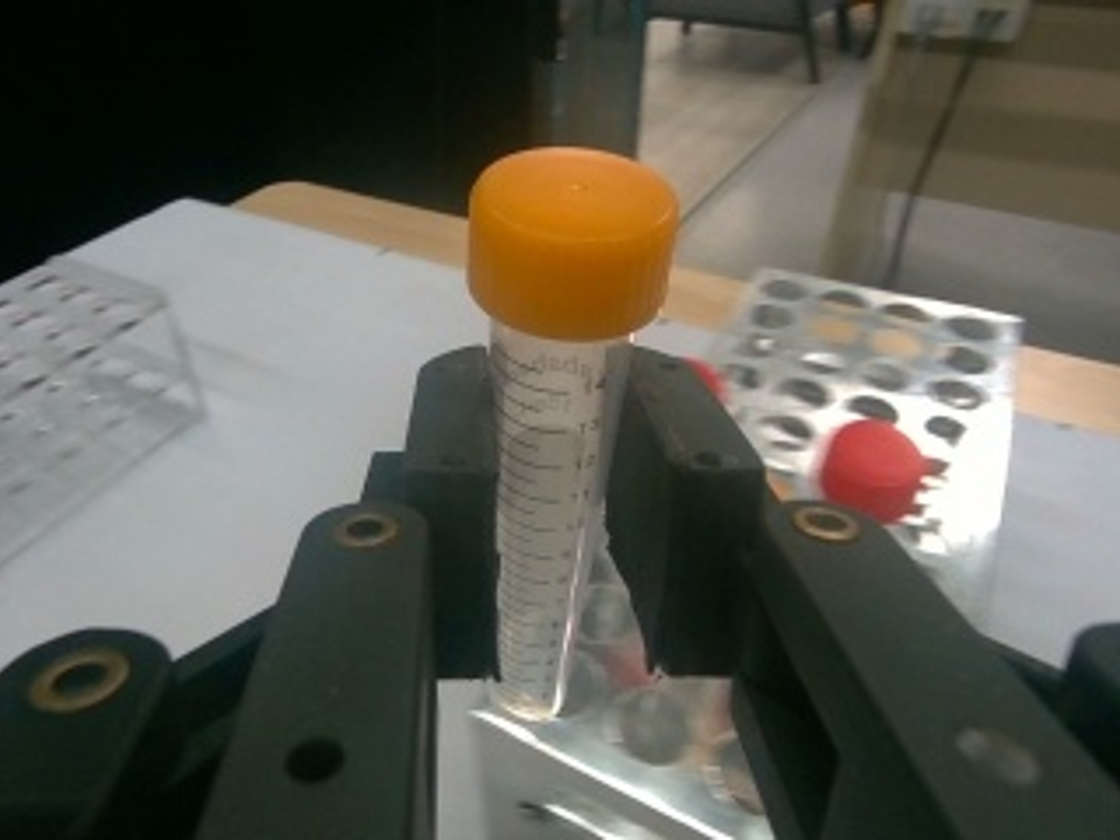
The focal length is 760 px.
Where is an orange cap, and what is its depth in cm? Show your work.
Location: (572, 204)
Edges: (470, 243), (670, 243)
Size in pixels = 670 - 470 = 200 px
Real size ≈ 1.8 cm
Depth = focal length · real size / size in pixels = 760 · 1.8 / 200 = 6.8 cm
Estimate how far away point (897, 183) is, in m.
1.355
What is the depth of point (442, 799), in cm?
23.3
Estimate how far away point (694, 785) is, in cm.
16.2
